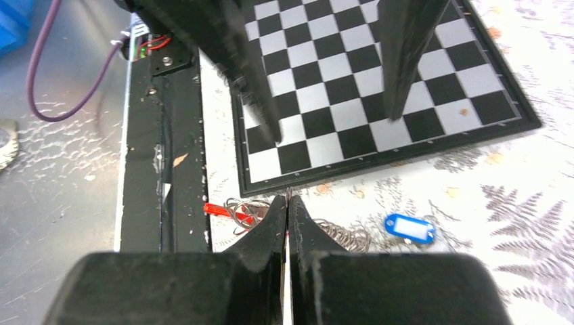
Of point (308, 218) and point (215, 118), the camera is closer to point (308, 218).
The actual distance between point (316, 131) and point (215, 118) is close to 6 inches.
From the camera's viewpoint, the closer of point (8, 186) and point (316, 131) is point (316, 131).
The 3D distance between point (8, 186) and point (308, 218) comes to 22 inches.
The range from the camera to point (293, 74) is 15 inches.
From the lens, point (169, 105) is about 17 inches away.
